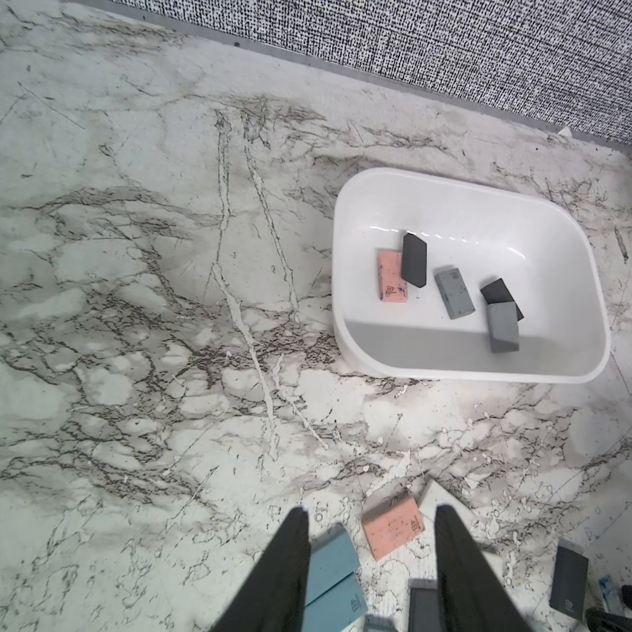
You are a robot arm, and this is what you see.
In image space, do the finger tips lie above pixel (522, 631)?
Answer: Yes.
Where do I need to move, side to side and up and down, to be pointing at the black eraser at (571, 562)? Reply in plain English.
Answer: Correction is 16.9 centimetres right and 21.0 centimetres down.
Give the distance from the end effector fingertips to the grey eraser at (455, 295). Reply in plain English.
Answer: approx 26.1 centimetres
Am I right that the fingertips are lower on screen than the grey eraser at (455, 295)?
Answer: Yes.
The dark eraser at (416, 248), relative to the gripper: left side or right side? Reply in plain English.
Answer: Right, I think.
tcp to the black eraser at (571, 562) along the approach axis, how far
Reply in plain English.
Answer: About 11.4 centimetres along the axis.
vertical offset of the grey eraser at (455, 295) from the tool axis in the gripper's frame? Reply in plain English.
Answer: You'd move 4.1 centimetres down.
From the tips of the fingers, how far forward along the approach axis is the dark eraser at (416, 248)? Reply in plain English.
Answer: 26.0 centimetres along the approach axis.
